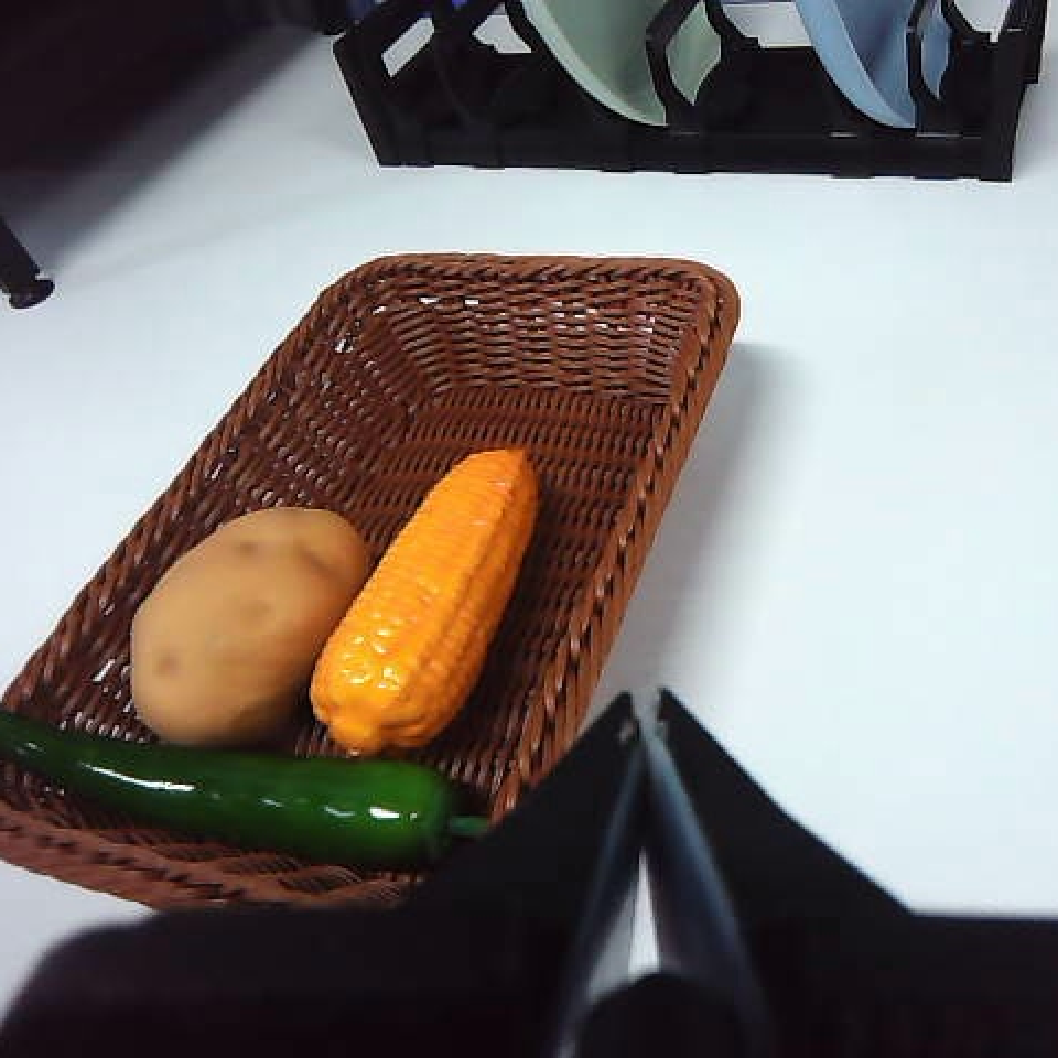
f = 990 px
Input: For someone facing the lens head-on, which arm, left or right, would have to reach across their body to touch the dark green cucumber?
Output: left
Input: If a robot asked for the leftmost of the orange-yellow corn and the dark green cucumber picked the orange-yellow corn, did it make a mistake?
Output: yes
Input: To slide the tan potato away from the centre of the photo, which side of it should I push, right or left?
Output: right
Input: Suppose the robot is aiming for the orange-yellow corn but is positioned above the tan potato by mistake. To fix this, should it move left or right?
Output: right
